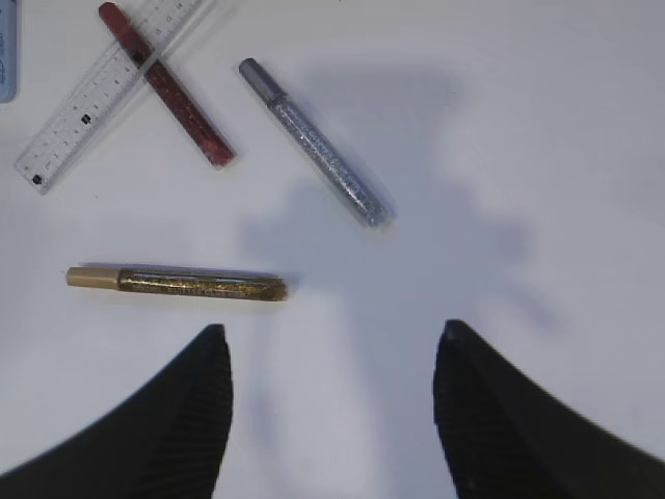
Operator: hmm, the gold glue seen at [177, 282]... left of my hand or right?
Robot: Left
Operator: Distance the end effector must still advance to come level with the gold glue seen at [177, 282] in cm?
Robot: 16.0 cm
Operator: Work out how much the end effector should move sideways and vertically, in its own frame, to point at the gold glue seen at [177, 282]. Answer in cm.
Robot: 8.6 cm to the left, 7.7 cm down
